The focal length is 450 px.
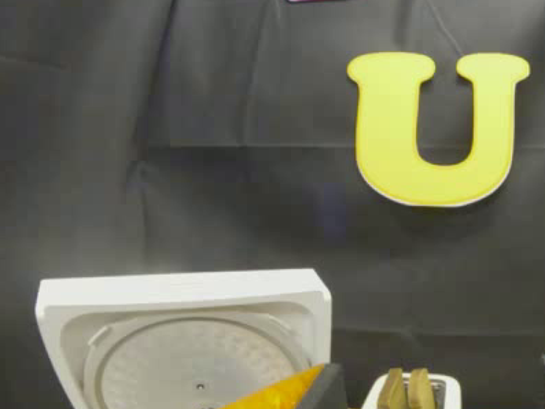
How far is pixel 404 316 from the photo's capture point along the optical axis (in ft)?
2.644

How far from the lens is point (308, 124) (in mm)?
881

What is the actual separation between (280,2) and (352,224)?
602 millimetres

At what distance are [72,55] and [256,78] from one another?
0.431 meters

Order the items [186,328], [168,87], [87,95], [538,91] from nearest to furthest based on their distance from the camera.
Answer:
[186,328]
[538,91]
[87,95]
[168,87]

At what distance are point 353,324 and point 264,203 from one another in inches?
13.08

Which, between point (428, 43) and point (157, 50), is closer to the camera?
point (428, 43)

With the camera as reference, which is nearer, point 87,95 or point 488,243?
point 488,243

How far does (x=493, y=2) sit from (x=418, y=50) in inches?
7.78

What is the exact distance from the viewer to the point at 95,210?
0.918 metres

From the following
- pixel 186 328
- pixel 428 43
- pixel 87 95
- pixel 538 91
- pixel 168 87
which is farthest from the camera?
pixel 168 87

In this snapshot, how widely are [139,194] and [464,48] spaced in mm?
808

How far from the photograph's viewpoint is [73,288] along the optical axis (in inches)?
12.55

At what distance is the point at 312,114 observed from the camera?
87.8 cm

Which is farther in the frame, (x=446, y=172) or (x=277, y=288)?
(x=446, y=172)

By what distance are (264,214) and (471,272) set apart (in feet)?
1.433

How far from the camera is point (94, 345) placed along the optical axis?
312 millimetres

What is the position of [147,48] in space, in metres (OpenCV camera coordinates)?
(-0.344, -0.420, 1.020)

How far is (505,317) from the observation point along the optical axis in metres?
0.719

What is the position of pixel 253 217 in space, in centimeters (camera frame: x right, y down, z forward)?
(-4.2, 3.1, 92.9)

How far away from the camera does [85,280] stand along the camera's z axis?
340mm

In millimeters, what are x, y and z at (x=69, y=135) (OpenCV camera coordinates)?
(-448, -150, 860)

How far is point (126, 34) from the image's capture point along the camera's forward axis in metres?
0.961
